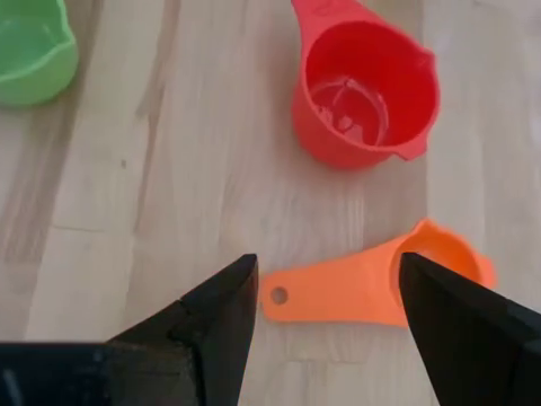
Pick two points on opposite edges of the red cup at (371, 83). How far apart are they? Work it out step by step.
Actual span ≈ 8.2 cm
Endpoints: (296, 84), (437, 83)
Apparent span = √((437 - 296)² + (84 - 83)²) = 141 px
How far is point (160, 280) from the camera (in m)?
0.208
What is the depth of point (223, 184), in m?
0.229
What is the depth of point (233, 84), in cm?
24.6
